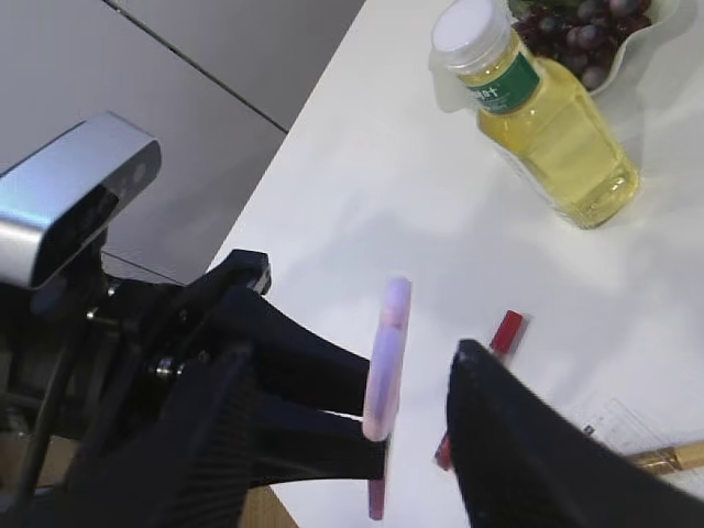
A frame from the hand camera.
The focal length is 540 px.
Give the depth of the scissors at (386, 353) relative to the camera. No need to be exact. About 0.15 meters.
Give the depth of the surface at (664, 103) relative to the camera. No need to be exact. About 0.43 meters.
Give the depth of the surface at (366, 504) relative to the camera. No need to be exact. About 0.46 meters.
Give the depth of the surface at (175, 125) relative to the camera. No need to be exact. About 1.11 meters.
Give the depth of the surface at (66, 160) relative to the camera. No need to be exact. About 0.18 meters.
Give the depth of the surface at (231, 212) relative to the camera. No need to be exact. About 1.26 meters.
